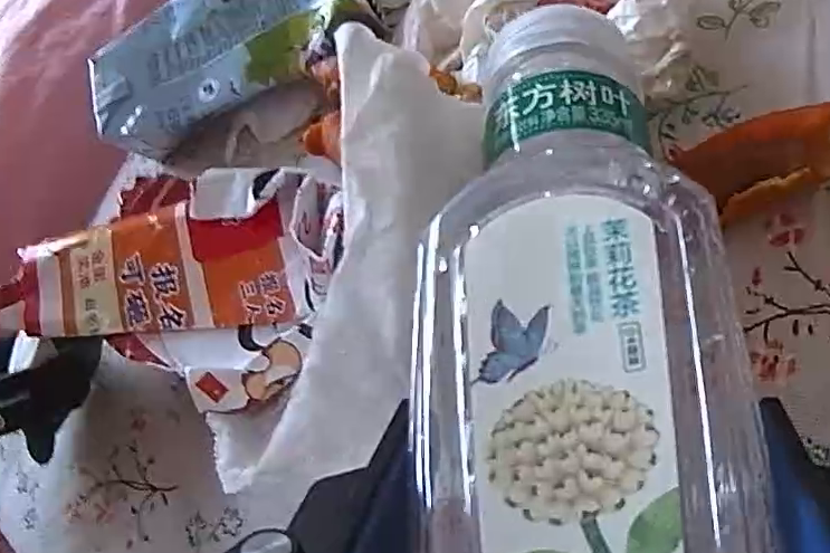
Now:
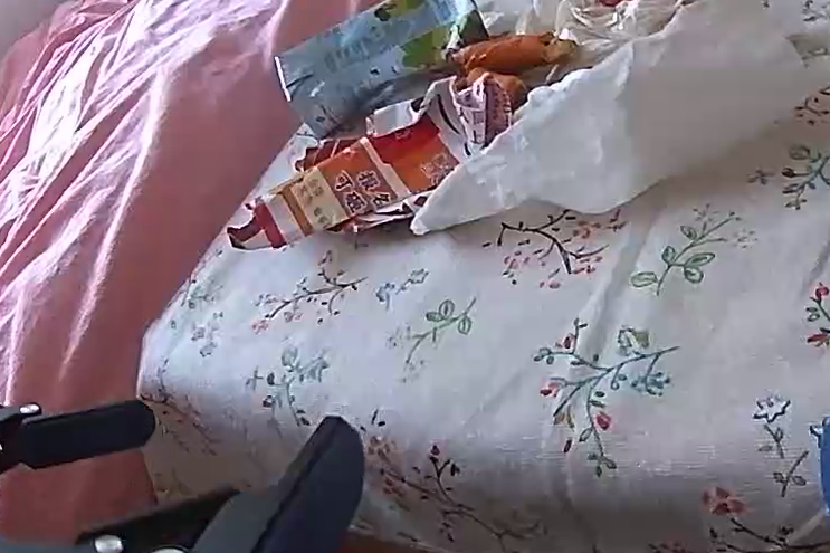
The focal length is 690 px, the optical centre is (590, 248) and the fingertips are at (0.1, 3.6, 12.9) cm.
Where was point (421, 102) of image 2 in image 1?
[266, 182]
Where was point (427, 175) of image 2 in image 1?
[243, 304]
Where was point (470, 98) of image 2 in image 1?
[298, 211]
